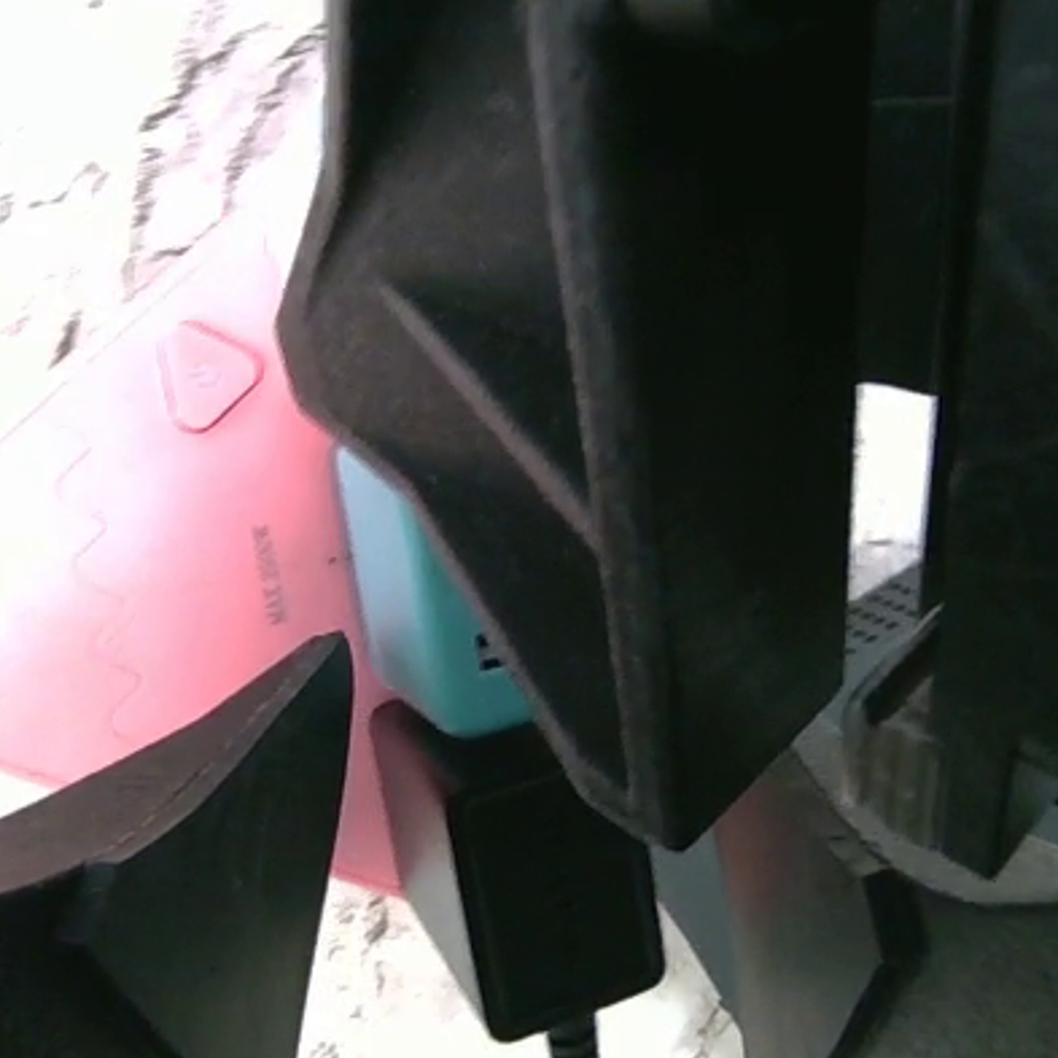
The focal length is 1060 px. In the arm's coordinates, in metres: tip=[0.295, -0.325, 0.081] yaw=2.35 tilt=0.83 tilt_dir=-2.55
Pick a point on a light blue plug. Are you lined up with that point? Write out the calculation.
Light blue plug: pixel (432, 650)
Spot straight below the gripper: (526, 660)
Error right in the image ≈ -0.015 m
Error up in the image ≈ 0.005 m
Image right, in the arm's axes = (cos(yaw), sin(yaw)) = (cos(2.35), sin(2.35)) = (-0.703, 0.711)
Image up, in the arm's axes = (-sin(yaw), cos(yaw)) = (-0.711, -0.703)
Move = error right × image right + error up × image up = -0.015 × (-0.703, 0.711) + 0.005 × (-0.711, -0.703) = (0.007, -0.014) m
Target = tip + move = (0.295, -0.325) + (0.007, -0.014) = (0.302, -0.339) m
Length of the move = √(0.007² + (-0.014)²) = 0.016 m
Lined up (within 0.02 m)? 0.016 < 0.02, so yes
